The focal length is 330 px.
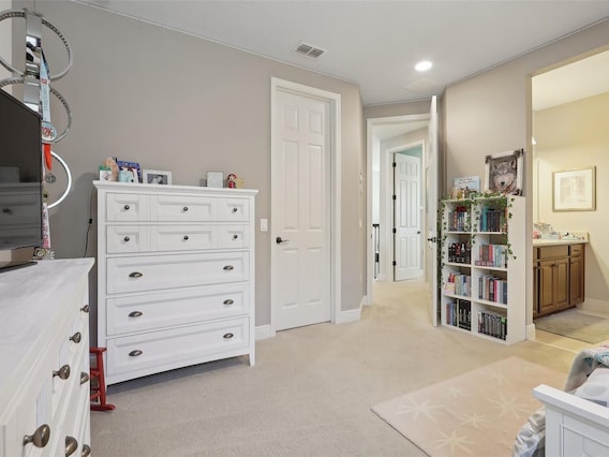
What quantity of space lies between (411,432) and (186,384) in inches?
57.6

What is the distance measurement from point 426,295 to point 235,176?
3.61m

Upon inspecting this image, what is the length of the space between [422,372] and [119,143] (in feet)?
9.41

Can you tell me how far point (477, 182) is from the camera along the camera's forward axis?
3507 mm

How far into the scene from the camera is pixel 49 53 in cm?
231

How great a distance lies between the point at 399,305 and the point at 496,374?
6.71 ft

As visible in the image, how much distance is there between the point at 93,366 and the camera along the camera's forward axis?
84.5 inches

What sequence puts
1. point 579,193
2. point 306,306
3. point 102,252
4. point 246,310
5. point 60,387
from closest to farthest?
point 60,387 < point 102,252 < point 246,310 < point 306,306 < point 579,193

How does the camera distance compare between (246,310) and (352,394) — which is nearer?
(352,394)

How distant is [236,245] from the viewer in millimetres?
2455

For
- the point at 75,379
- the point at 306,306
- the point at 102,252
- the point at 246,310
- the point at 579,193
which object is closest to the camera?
the point at 75,379

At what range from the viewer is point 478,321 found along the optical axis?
3.26 meters

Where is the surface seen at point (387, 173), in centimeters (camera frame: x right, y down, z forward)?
(153, -102, 601)

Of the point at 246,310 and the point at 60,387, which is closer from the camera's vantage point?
the point at 60,387

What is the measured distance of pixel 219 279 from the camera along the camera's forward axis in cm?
239

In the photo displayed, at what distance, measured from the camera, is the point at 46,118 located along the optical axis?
1.90 meters

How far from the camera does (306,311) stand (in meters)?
3.53

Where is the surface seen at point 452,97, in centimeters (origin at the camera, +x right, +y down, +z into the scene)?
(174, -154, 381)

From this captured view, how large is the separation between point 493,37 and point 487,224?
5.54 ft

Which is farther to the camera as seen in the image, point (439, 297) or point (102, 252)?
point (439, 297)

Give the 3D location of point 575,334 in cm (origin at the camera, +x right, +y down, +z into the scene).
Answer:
(273, 106, 327)

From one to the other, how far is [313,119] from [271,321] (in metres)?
2.18

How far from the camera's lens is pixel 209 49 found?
290 centimetres
